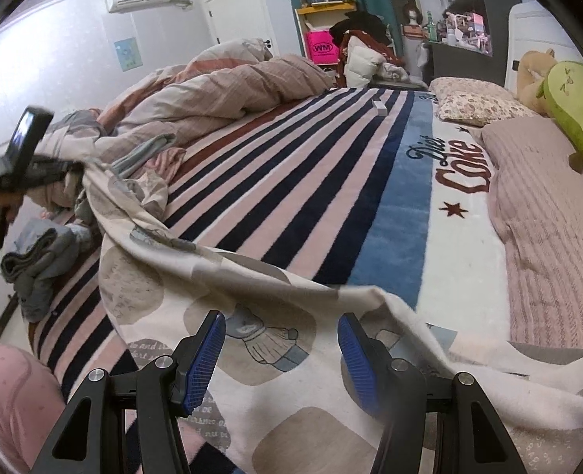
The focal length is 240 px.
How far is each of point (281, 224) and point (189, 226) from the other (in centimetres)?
13.7

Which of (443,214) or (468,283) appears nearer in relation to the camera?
(468,283)

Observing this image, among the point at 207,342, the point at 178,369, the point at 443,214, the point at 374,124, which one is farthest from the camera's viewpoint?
the point at 374,124

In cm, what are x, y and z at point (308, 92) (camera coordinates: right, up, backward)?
(7.3, 57.4, -83.9)

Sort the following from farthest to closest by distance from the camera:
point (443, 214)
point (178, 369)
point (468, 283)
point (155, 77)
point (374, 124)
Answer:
1. point (155, 77)
2. point (374, 124)
3. point (443, 214)
4. point (468, 283)
5. point (178, 369)

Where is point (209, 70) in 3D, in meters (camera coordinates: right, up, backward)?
(-0.276, 0.595, -0.669)

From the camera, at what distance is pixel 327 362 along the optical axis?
0.153 m

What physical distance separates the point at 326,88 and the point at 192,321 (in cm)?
102.9

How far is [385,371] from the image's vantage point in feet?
0.228

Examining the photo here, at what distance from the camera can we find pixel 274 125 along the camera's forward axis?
0.645m

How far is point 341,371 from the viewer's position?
0.146 m

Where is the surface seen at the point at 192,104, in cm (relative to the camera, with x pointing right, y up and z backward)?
(-30.0, 41.9, -62.7)

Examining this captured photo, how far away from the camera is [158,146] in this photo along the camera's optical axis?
47.9cm

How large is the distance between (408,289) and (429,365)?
0.281 ft

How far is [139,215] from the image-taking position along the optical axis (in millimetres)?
258

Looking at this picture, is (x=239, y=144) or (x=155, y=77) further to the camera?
(x=155, y=77)

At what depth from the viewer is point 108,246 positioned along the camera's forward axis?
0.771 feet

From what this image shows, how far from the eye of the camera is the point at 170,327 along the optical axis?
0.180m

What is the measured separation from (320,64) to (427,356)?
9.158 ft

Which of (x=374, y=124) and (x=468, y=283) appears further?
(x=374, y=124)

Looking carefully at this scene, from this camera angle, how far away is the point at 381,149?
0.420m

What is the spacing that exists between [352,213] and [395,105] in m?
0.627
